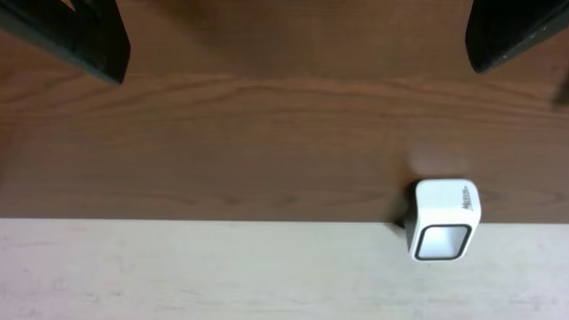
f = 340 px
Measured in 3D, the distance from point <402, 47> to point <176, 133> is 26.2 cm.
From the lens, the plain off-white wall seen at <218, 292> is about 54.9 cm away.
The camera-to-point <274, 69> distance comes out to 31.3 cm.
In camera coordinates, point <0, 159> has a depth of 46.3 cm.
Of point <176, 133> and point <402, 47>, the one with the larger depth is point <176, 133>.
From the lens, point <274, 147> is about 41.8 cm away.
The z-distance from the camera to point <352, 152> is 42.1 cm.
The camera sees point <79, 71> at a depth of 32.4 cm.
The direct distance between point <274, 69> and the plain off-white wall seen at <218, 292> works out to 39.4 cm.
